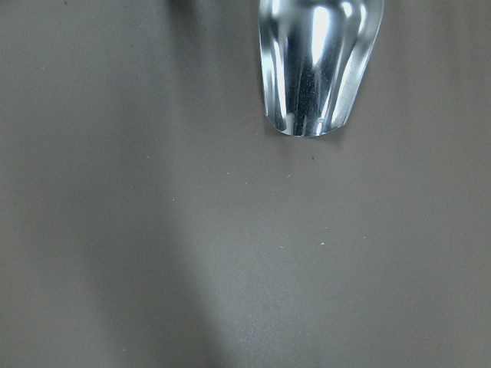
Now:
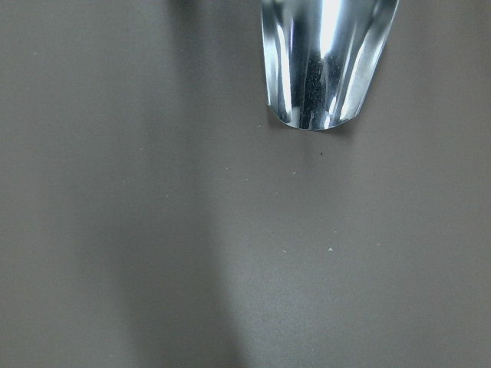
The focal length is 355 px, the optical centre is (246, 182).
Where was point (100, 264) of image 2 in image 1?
[110, 265]
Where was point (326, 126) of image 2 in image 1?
[318, 133]
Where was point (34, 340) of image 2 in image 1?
[47, 339]
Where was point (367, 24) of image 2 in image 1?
[353, 41]
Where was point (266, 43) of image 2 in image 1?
[263, 57]
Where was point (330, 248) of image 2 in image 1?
[322, 243]
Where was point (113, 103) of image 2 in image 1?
[120, 114]
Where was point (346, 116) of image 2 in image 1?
[335, 125]
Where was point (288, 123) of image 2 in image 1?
[283, 130]
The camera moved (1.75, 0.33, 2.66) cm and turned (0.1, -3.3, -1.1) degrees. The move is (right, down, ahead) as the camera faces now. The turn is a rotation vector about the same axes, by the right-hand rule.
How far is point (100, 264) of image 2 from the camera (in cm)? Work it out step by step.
Match in image 1: (110, 265)
Lens distortion: small
Without the rotation = (110, 265) rotated by (-0.1, 3.3, 1.1) degrees = (131, 262)
Disparity in x = 131 − 100 = 31 px
Pixels from centre = 131 − 246 = -115 px
Depth = (focal length × move right − pixels from centre × move ahead) / disparity = (355 × 1.75 − (-115) × 2.66) / 31 = (621.25 − (-305.9)) / 31 = 927.15 / 31 = 29.9 cm
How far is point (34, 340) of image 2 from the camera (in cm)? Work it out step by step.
Match in image 1: (47, 339)
Lens distortion: small
Without the rotation = (47, 339) rotated by (-0.1, 3.3, 1.1) degrees = (70, 331)
Disparity in x = 70 − 34 = 36 px
Pixels from centre = 70 − 246 = -176 px
Depth = (focal length × move right − pixels from centre × move ahead) / disparity = (355 × 1.75 − (-176) × 2.66) / 36 = (621.25 − (-468.16)) / 36 = 1089.41 / 36 = 30.3 cm
